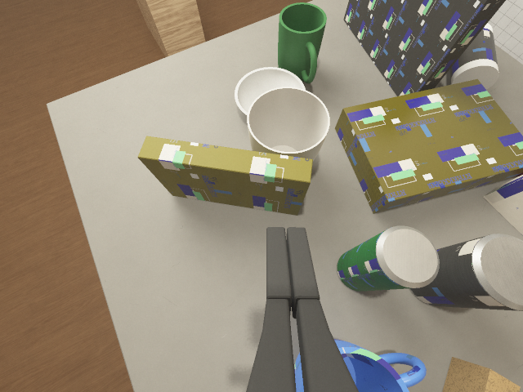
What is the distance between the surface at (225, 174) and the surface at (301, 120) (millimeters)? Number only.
155
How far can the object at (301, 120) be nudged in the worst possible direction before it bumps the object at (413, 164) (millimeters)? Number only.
57
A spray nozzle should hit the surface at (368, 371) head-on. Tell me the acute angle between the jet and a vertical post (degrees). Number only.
84
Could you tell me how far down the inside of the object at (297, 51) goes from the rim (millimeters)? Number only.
88
